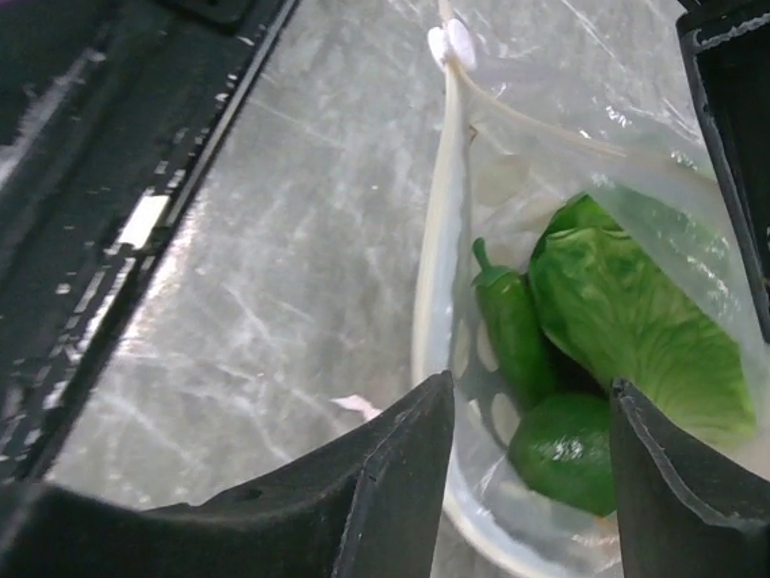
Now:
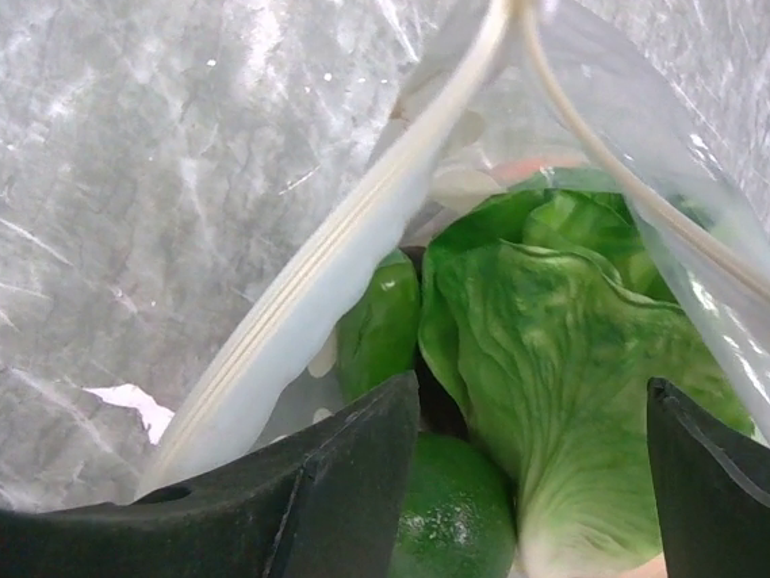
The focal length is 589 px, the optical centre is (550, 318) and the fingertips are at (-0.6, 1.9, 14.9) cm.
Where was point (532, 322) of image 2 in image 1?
[582, 282]
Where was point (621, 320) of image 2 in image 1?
[622, 252]
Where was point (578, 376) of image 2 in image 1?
[623, 305]
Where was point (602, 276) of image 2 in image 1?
[602, 231]
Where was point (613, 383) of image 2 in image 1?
[644, 299]
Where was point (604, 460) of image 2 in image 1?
[671, 361]
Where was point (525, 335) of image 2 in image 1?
[582, 293]
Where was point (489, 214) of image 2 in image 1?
[554, 223]
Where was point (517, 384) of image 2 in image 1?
[597, 330]
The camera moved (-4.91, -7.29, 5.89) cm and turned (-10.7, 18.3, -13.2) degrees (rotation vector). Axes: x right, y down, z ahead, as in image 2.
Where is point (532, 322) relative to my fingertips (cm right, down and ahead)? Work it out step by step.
In image 1: (582, 282)
Lens distortion: small
Corrected for the turn = (582, 282) rotated by (10.7, -18.3, 13.2) degrees = (411, 152)
Parallax in y = 152 - 322 = -170 px
Pixels from centre = 152 - 318 = -166 px
Depth = (focal length × move down - pixels from centre × move ahead) / parallax = (589 × (-7.29) - (-166) × 5.89) / (-170) = (-4293.81 - (-977.74)) / (-170) = -3316.07 / (-170) = 19.5 cm
Right of the camera = (x - centre x) × depth / focal length = (532 - 550) × 19.5 / 589 = -0.6 cm
Down from the camera = (y - centre y) × depth / focal length = (322 - 318) × 19.5 / 589 = 0.1 cm
From the fingertips = (right, down, depth) - fingertips = (-0.6, 0.1, 19.5) - (-0.6, 1.9, 14.9) = (0.0, -1.8, 4.6) cm
Would closing now pinch that exact spot? no
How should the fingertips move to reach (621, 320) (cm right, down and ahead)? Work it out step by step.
In image 1: (622, 252)
Lens distortion: small
Corrected for the turn = (622, 252) rotated by (10.7, -18.3, 13.2) degrees = (460, 133)
Parallax in y = 133 - 320 = -187 px
Pixels from centre = 133 - 318 = -185 px
Depth = (focal length × move down - pixels from centre × move ahead) / parallax = (589 × (-7.29) - (-185) × 5.89) / (-187) = (-4293.81 - (-1089.65)) / (-187) = -3204.16 / (-187) = 17.1 cm
Right of the camera = (x - centre x) × depth / focal length = (621 - 550) × 17.1 / 589 = 2.1 cm
Down from the camera = (y - centre y) × depth / focal length = (320 - 318) × 17.1 / 589 = 0.1 cm
From the fingertips = (right, down, depth) - fingertips = (2.1, 0.1, 17.1) - (-0.6, 1.9, 14.9) = (2.7, -1.8, 2.2) cm
Would closing now pinch that exact spot? no
